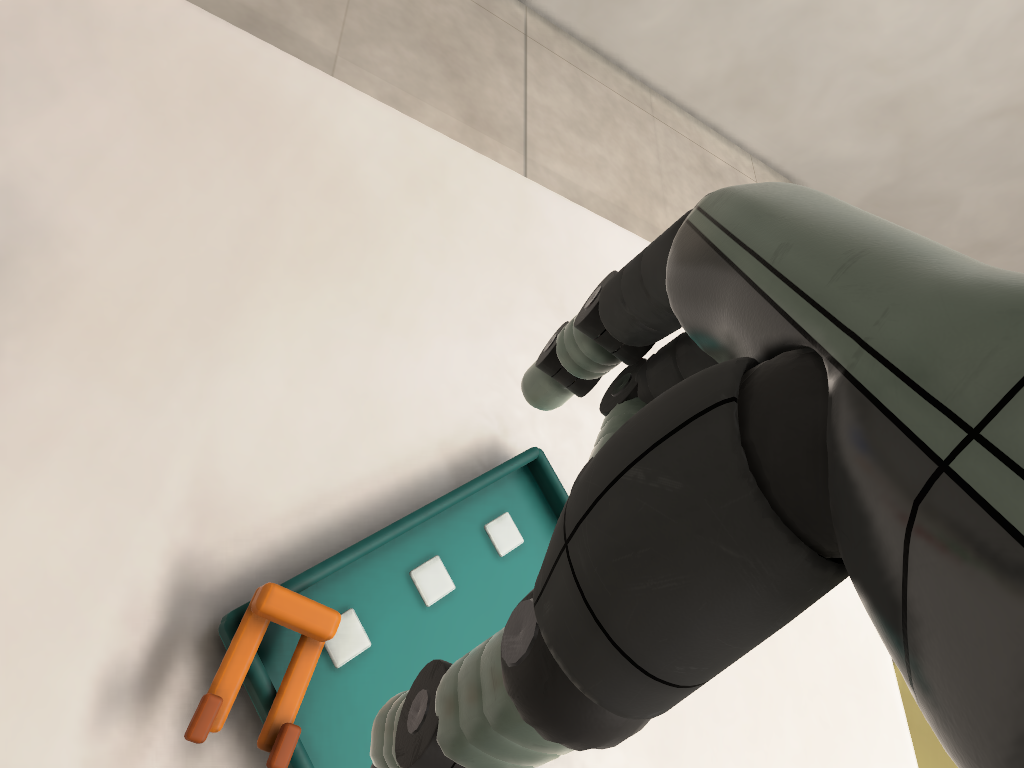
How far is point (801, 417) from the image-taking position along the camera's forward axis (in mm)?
86

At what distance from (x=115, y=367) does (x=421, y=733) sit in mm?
299

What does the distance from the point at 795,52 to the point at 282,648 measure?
294.0cm

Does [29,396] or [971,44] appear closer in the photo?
[29,396]

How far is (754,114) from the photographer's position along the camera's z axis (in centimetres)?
288.9

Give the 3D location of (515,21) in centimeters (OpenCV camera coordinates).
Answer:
(1.2, -125.3, 241.2)

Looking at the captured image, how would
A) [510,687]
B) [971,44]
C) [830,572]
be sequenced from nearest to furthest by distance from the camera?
[830,572], [510,687], [971,44]

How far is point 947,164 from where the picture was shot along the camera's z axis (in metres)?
3.106

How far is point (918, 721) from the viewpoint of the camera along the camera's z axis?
1.795 m

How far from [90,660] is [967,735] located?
0.338m

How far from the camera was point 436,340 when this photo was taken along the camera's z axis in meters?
0.488

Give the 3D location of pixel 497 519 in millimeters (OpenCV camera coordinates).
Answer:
(-9, 85, 438)

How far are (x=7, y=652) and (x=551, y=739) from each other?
0.281 m

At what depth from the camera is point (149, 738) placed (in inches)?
11.91

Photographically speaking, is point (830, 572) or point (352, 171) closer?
point (830, 572)

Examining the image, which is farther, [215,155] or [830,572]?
[215,155]

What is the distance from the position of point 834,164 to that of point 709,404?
3.476 meters

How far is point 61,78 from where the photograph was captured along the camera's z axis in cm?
41.0

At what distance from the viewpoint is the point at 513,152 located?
6.845 ft

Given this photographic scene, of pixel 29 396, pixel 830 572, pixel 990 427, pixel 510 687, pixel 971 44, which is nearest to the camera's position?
pixel 990 427

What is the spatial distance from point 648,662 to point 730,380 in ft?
0.138

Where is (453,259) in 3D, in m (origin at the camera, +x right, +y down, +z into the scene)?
(-0.044, -0.095, 0.531)

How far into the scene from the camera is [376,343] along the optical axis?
18.03 inches
